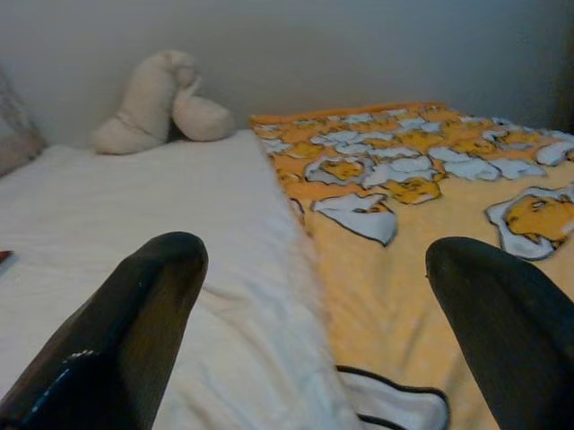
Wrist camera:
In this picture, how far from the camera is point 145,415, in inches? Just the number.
2.8
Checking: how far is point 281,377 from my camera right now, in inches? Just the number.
13.7
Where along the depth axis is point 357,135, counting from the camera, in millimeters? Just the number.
1083
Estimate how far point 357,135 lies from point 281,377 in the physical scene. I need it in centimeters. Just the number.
85.9
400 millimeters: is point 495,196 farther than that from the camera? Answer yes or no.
yes
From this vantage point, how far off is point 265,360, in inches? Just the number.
14.3
